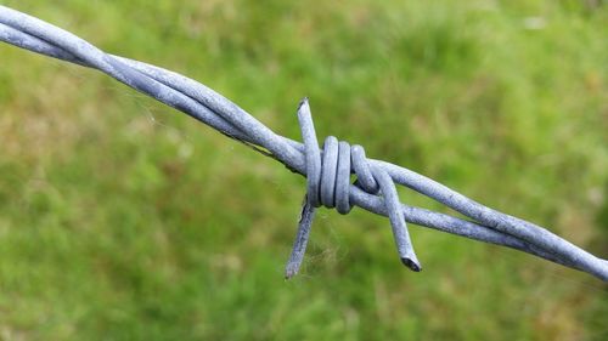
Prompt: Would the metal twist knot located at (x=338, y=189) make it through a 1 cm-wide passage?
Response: No

